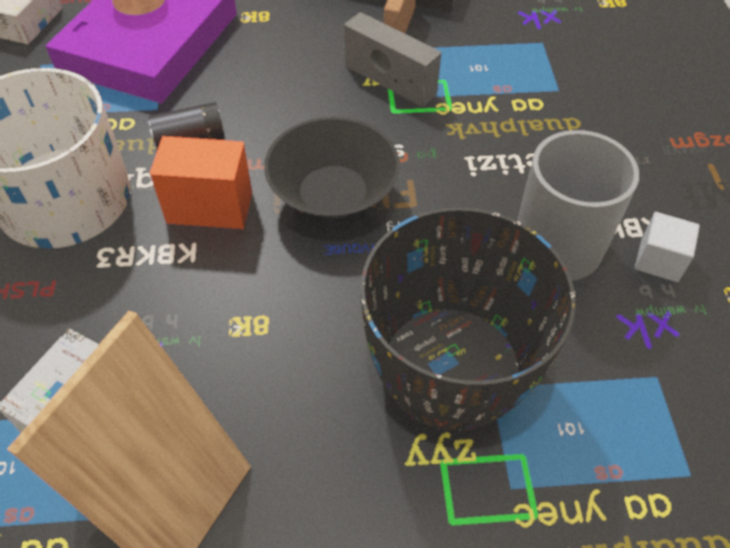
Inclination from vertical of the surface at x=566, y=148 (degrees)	0
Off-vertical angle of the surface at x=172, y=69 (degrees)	0
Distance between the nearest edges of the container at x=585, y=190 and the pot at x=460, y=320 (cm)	5
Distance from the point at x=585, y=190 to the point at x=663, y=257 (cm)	8
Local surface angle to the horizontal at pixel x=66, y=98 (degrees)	90
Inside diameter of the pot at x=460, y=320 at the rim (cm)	13
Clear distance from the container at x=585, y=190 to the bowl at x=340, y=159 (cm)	10
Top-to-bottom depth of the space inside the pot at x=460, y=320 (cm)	10
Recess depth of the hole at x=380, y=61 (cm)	1
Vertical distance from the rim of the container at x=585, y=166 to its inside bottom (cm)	9
